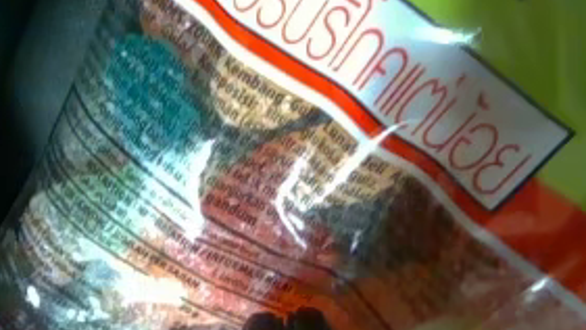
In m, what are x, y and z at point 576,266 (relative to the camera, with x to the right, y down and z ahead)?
(0.032, 0.011, 0.077)

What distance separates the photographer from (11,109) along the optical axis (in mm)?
104

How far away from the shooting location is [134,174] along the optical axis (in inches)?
3.49

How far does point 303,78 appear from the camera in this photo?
0.078m

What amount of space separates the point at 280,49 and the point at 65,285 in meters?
0.047

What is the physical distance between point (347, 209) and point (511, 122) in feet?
0.071

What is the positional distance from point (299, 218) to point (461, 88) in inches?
1.01

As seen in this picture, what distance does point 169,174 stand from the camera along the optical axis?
0.286ft

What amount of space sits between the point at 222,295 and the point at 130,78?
0.103 ft

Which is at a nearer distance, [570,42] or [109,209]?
[570,42]

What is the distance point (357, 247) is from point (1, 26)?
0.057m

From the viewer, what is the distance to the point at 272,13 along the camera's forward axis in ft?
0.250

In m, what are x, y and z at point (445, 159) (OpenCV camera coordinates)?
(0.017, -0.001, 0.076)

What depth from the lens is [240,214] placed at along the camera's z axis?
87 millimetres

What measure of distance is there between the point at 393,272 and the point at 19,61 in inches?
2.47

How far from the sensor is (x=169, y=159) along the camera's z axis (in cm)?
8.7

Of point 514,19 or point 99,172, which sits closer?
point 514,19

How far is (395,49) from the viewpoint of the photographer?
0.242 ft

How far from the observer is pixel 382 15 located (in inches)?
2.86

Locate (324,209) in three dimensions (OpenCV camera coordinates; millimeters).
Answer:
(4, 5, 83)
